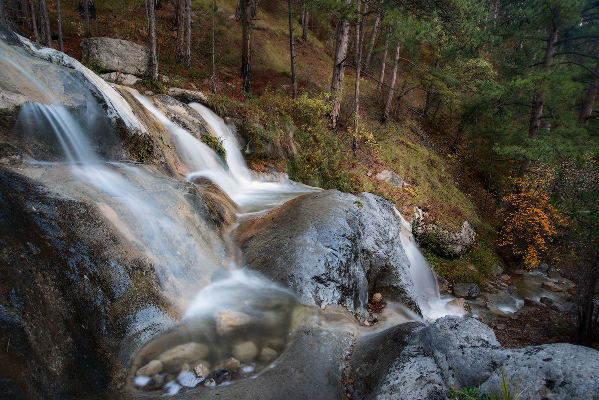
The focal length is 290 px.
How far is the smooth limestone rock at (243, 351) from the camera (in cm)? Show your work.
Edges: (232, 351), (257, 351)
True size ≈ 27.7 cm
Apparent size = 257 − 232 = 25 px
Depth = focal length × true size ÷ apparent size = 290 × 27.7 ÷ 25 = 321.3 cm
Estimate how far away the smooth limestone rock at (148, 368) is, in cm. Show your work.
Edges: (136, 375), (160, 360)
True size ≈ 27.4 cm
Apparent size = √((160 − 136)² + (375 − 360)²) = 28 px
Depth = focal length × true size ÷ apparent size = 290 × 27.4 ÷ 28 = 283.8 cm
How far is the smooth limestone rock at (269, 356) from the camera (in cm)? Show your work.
Edges: (260, 355), (278, 355)
True size ≈ 20.2 cm
Apparent size = 278 − 260 = 18 px
Depth = focal length × true size ÷ apparent size = 290 × 20.2 ÷ 18 = 325.4 cm
